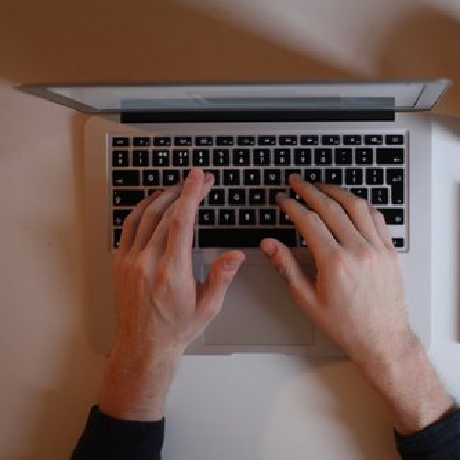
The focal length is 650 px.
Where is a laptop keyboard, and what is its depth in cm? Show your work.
Pixel: (260, 178)
Edges: (111, 178), (406, 176)
Size in the image = √((406 − 111)² + (178 − 176)²) = 295 px
Real size ≈ 27.0 cm
Depth = focal length × real size / size in the image = 650 × 27.0 / 295 = 59.5 cm
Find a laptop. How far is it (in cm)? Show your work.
Pixel: (249, 184)
Edges: (87, 180), (431, 188)
Size in the image = √((431 − 87)² + (188 − 180)²) = 344 px
Real size ≈ 31.4 cm
Depth = focal length × real size / size in the image = 650 × 31.4 / 344 = 59.3 cm
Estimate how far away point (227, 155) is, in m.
0.592
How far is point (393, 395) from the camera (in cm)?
59.0
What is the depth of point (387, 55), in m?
0.616
